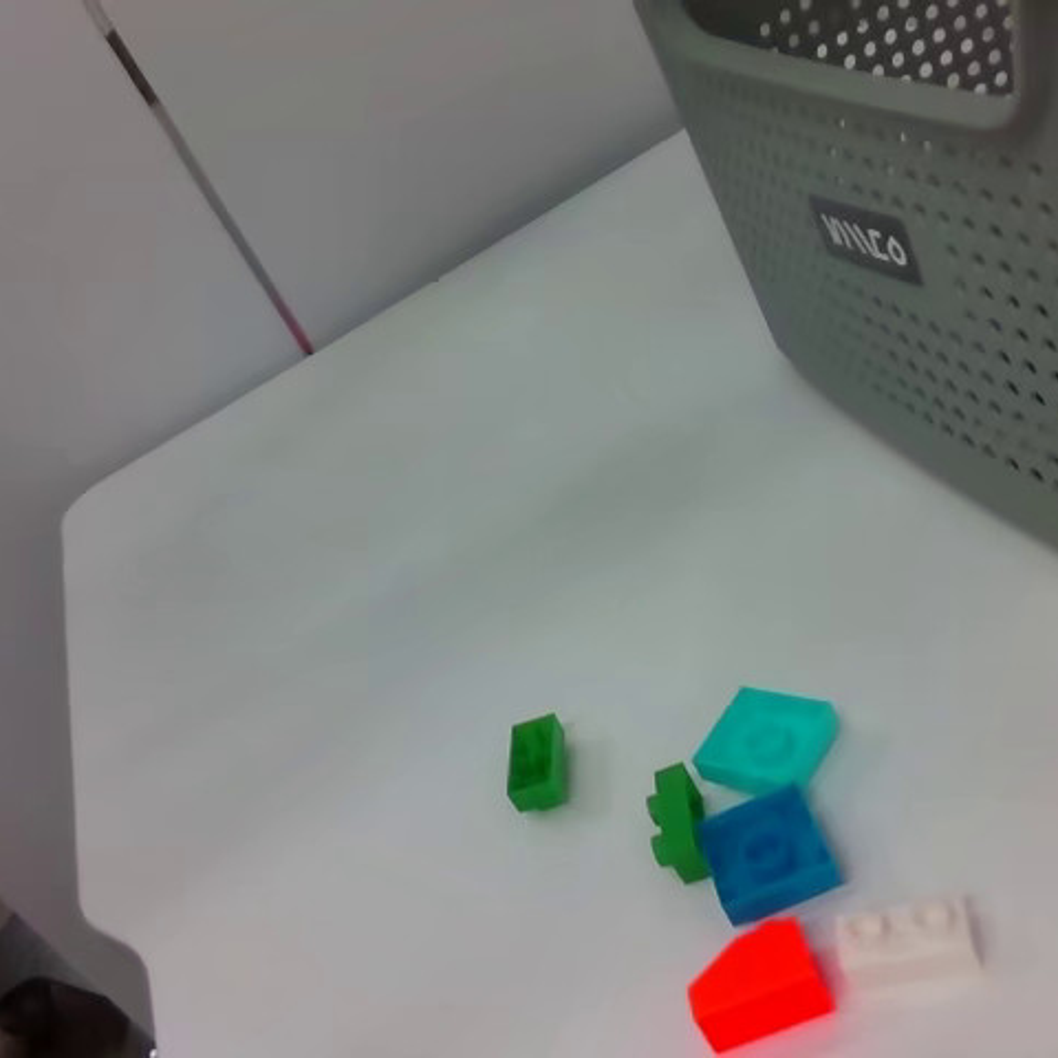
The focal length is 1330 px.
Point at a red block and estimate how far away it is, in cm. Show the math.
Pixel: (763, 984)
Edge pixels: (691, 1007), (817, 960)
Span in pixels = sqrt((817 - 691)^2 + (1007 - 960)^2) = 134 px
Physical span ≈ 3.3 cm
Distance from the camera = focal length * physical span / span in pixels = 1330 * 3.3 / 134 = 32.8 cm
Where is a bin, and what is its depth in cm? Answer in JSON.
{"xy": [995, 265], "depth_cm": 33.6}
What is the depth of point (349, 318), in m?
0.851
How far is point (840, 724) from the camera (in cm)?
39.9
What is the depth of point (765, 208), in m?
0.459
